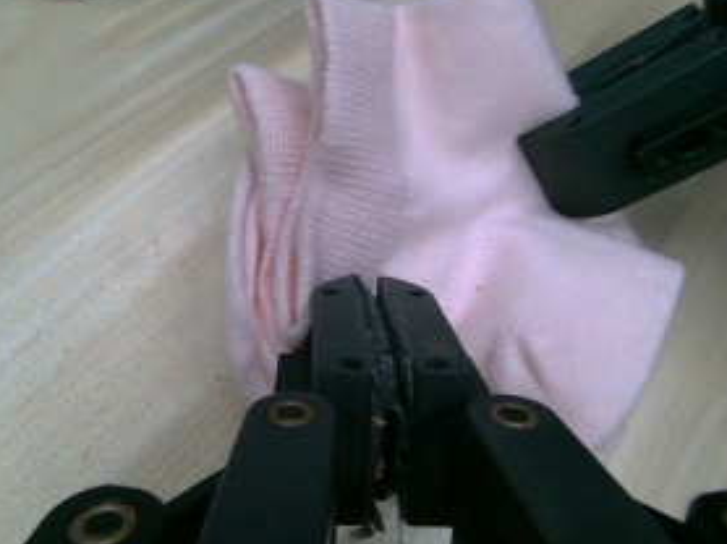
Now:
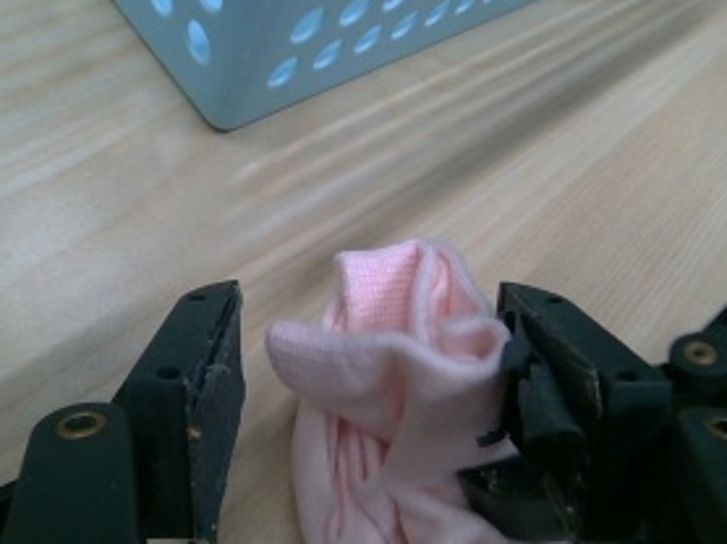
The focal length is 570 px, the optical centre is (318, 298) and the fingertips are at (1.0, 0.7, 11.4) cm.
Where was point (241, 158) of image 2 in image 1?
[95, 17]
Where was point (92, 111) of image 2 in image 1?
out of view
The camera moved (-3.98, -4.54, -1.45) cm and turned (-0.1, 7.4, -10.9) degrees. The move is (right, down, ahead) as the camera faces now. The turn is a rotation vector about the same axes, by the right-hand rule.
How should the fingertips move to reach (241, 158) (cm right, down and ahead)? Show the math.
Match in image 1: (95, 17)
Lens distortion: small
With the camera's turn undone = (95, 17) rotated by (0.1, -7.4, 10.9) degrees = (68, -46)
Shift in y = -46 - 158 = -204 px
Pixels from centre = -46 - 298 = -344 px
Depth = (focal length * move down - pixels from centre * move ahead) / shift = (570 * (-4.54) - (-344) * (-1.45)) / (-204) = (-2587.8 - 498.8) / (-204) = -3086.6 / (-204) = 15.1 cm
Right of the camera = (x - centre x) * depth / focal length = (241 - 318) * 15.1 / 570 = -2.0 cm
Down from the camera = (y - centre y) * depth / focal length = (158 - 298) * 15.1 / 570 = -3.7 cm
From the fingertips = (right, down, depth) - fingertips = (-2.0, -3.7, 15.1) - (1.0, 0.7, 11.4) = (-3.0, -4.4, 3.7) cm
Between the fingers? no
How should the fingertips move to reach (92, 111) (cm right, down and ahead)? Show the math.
Match in image 1: out of view, so can't triangulate
Estimated depth: about 13.9 cm
Right of the camera = (x - centre x) * depth / focal length = (92 - 318) * 13.9 / 570 = -5.5 cm
Down from the camera = (y - centre y) * depth / focal length = (111 - 298) * 13.9 / 570 = -4.6 cm
From the fingertips = (right, down, depth) - fingertips = (-5.5, -4.6, 13.9) - (1.0, 0.7, 11.4) = (-6.5, -5.3, 2.5) cm
Between the fingers? no
